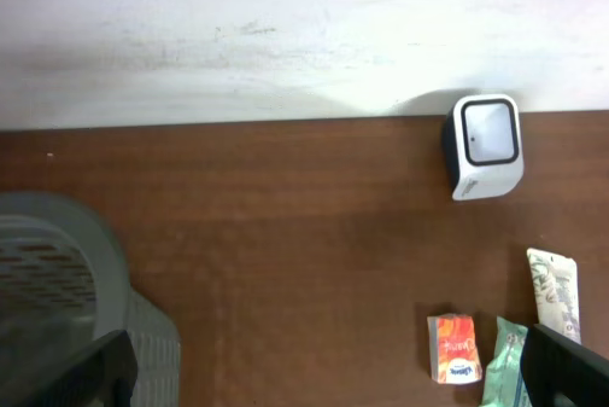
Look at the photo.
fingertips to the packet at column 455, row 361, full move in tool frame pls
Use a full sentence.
Reaching the packet at column 455, row 361 means the fingers travel 0.145 metres right, 0.289 metres down and 0.264 metres forward.
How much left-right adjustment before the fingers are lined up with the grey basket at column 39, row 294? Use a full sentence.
Lining my fingers up with the grey basket takes a sideways move of 0.298 metres left.
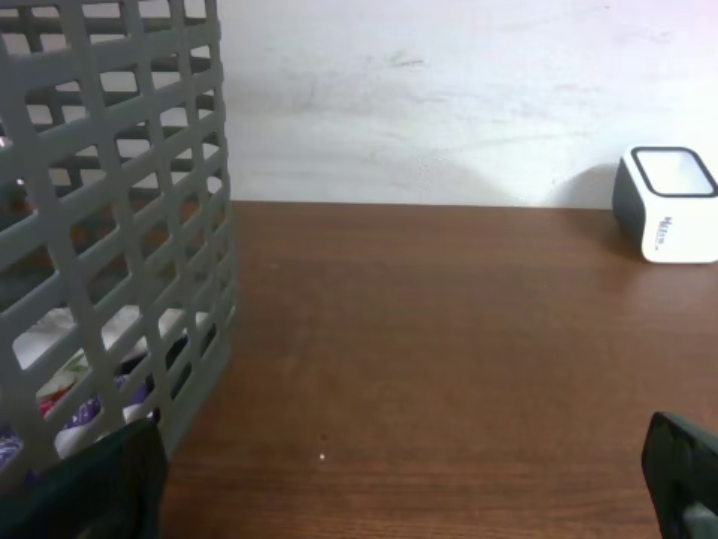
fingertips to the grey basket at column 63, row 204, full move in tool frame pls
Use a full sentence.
Reaching the grey basket means the fingers travel 0.116 metres left, 0.020 metres up and 0.086 metres forward.
